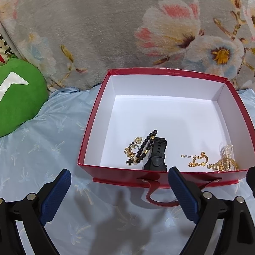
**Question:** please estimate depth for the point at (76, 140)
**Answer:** around 31.2 centimetres

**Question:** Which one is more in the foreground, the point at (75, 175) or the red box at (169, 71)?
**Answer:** the point at (75, 175)

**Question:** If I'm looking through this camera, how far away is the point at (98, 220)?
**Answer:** around 18.5 centimetres

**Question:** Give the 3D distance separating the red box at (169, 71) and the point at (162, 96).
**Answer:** around 8.3 centimetres

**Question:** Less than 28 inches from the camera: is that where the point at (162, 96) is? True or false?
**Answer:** true

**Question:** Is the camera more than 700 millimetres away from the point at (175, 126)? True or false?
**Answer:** false

